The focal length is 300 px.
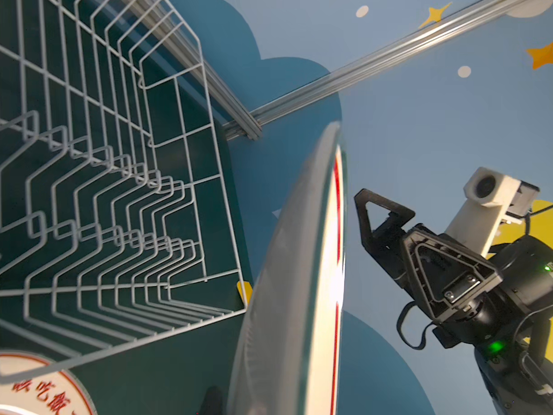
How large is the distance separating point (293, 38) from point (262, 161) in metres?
0.30

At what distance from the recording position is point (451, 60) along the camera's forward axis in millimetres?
793

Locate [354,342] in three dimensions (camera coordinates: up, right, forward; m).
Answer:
(-0.302, 0.180, 0.745)

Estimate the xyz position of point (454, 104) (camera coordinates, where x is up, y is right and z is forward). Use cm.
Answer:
(21.5, 39.8, 77.2)

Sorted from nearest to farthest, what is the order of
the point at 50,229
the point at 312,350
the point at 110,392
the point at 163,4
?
the point at 312,350
the point at 50,229
the point at 110,392
the point at 163,4

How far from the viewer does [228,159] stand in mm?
838

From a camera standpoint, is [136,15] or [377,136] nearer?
[136,15]

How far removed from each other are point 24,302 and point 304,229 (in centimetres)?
29.1

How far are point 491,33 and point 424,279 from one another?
733mm

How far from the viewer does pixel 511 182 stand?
12.21 inches

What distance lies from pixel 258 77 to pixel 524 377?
696 mm

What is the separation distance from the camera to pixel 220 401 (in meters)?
0.07

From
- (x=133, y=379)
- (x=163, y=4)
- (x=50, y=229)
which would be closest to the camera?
(x=50, y=229)

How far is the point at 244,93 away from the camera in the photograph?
2.646 ft

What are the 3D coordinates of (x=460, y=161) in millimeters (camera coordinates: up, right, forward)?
(91, 400, 746)

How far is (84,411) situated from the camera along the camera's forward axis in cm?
24.2

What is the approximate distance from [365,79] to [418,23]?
146 mm

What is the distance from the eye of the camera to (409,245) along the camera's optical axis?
0.29 m

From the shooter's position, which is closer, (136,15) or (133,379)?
(133,379)

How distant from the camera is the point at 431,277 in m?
0.29

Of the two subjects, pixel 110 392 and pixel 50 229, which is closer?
pixel 50 229

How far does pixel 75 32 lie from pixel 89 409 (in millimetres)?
425

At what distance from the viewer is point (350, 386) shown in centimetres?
72.9
